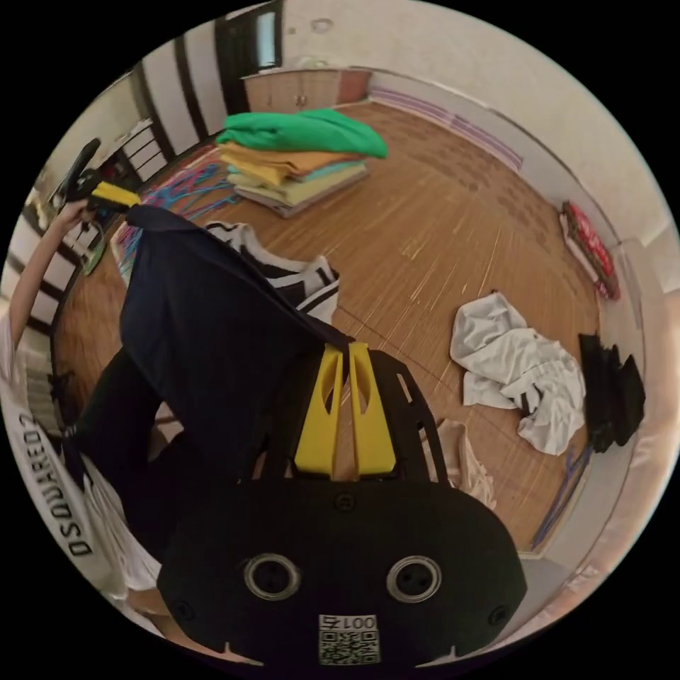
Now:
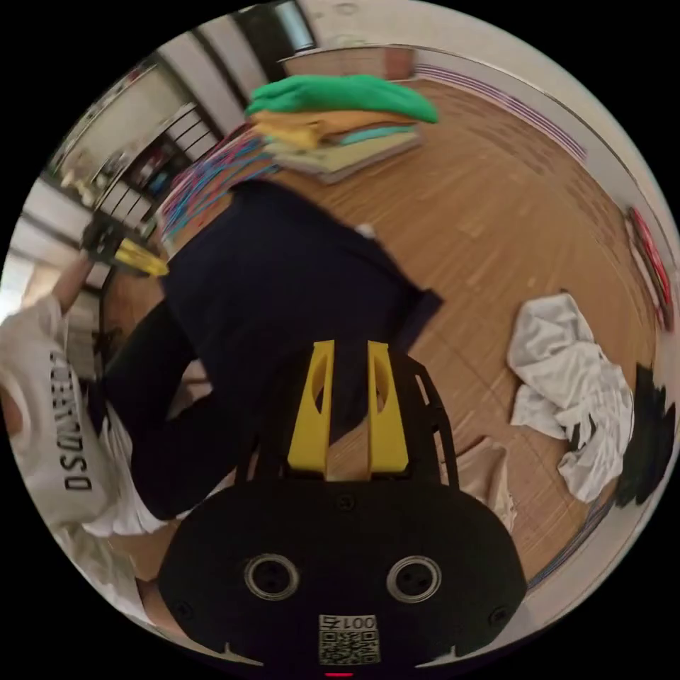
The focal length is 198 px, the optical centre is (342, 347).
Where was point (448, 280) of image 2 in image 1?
[393, 297]
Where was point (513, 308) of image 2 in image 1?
[450, 313]
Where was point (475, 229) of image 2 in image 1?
[414, 251]
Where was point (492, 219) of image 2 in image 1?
[429, 241]
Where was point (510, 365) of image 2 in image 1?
[452, 358]
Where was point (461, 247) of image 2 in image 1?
[403, 269]
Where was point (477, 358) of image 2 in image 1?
[425, 357]
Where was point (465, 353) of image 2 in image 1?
[415, 354]
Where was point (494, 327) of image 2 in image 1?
[435, 331]
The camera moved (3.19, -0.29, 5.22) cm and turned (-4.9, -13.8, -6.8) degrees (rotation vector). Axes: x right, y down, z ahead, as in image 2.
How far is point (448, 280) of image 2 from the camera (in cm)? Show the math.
Match in image 1: (393, 297)
Lens distortion: too large to triangulate
Depth ≈ 29.1 cm
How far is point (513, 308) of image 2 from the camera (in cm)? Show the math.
Match in image 1: (450, 313)
Lens distortion: too large to triangulate
Depth ≈ 26.7 cm
